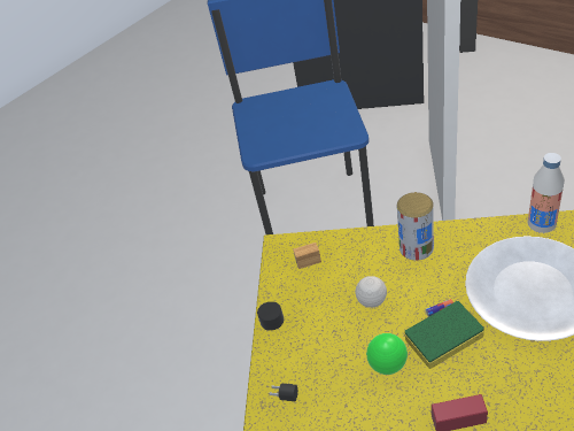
Give an estimate of the distance between the can @ (416,225) and the block @ (459,413). Report lengths in centimeters.
About 34.7 cm.

The plate @ (535,289) from the spot at pixel (510,285), distance (centimeters)?
About 4.4 cm.

The block @ (459,413) nearer to the lens than the can @ (416,225)? Return a boolean.
True

Report the depth value at the plate @ (535,289). Report lengths in centimeters.
About 111.0 cm.

